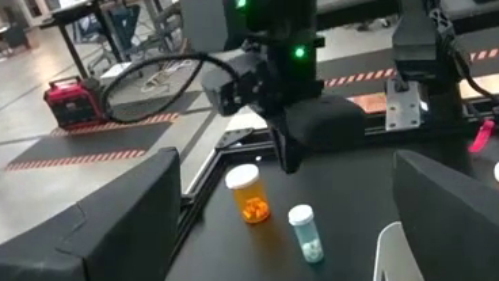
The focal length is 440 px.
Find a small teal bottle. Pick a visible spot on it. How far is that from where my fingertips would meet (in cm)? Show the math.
Where the fingertips would meet: at (289, 167), depth: about 11.0 cm
Small teal bottle: at (301, 215), depth: about 48.1 cm
Forward = object depth - fingertip depth = 48.1 - 11.0 = 37.1 cm
Right of the fingertips: about 4.7 cm
Down from the fingertips: about 11.7 cm
Total distance = sqrt(forward^2 + right^2 + down^2) = sqrt(37.1^2 + 4.7^2 + 11.7^2) = 39.2 cm
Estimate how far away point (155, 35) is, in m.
4.710
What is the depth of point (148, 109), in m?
3.688
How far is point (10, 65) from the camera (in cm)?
526.3
